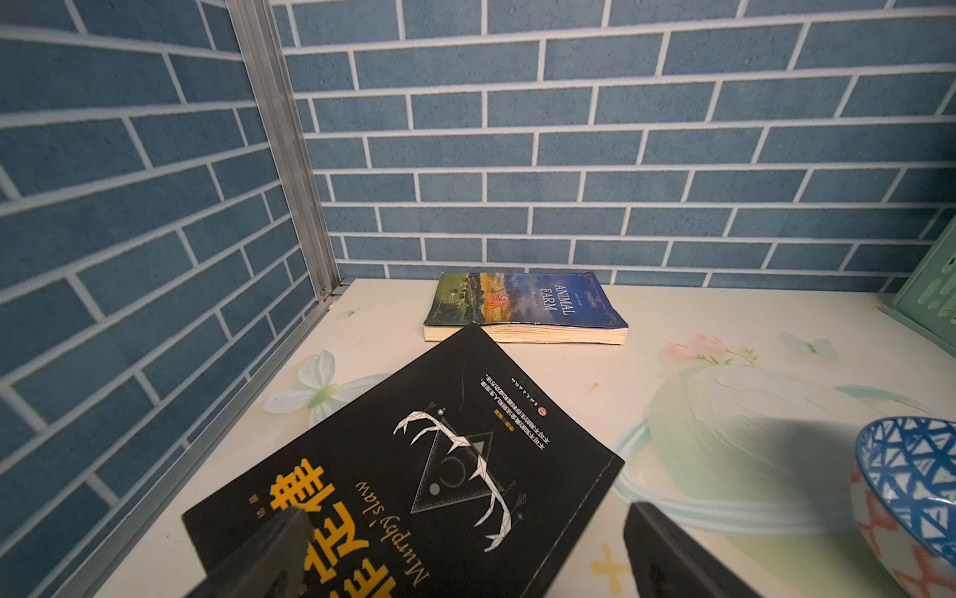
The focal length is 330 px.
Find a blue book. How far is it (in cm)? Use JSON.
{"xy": [526, 308], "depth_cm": 39.0}
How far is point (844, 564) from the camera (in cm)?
18.8
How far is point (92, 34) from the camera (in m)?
0.263
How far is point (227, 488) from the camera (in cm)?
16.5
